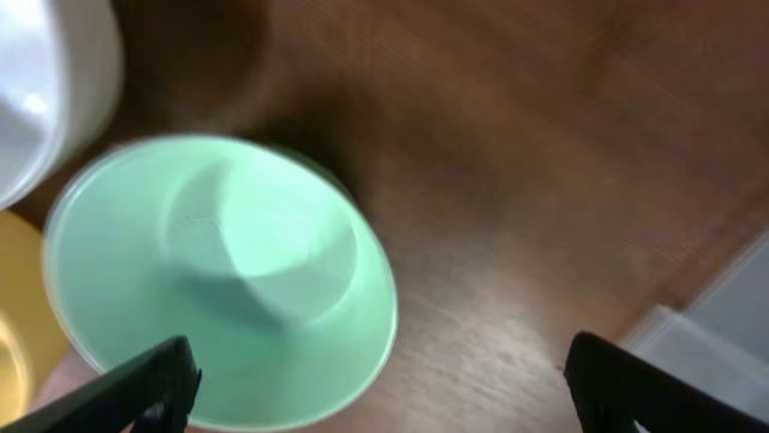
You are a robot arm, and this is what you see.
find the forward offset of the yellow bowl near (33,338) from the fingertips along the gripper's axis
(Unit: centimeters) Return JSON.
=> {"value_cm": 4.5}
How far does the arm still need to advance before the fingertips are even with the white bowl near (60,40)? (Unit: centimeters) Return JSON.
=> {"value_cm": 4.5}
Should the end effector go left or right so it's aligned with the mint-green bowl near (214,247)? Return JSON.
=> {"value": "left"}
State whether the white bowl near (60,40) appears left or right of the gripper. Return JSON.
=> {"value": "left"}
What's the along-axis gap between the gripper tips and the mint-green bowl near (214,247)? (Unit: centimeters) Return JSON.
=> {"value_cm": 8.1}
